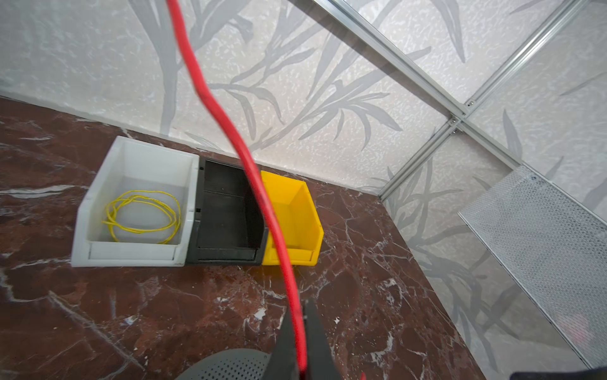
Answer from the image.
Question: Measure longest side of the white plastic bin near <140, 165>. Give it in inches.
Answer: 7.3 in

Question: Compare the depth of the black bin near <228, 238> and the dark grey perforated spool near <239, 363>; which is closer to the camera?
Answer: the dark grey perforated spool

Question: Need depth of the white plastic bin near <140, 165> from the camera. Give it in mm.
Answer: 374 mm

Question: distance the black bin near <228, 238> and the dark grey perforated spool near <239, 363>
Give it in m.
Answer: 0.205 m

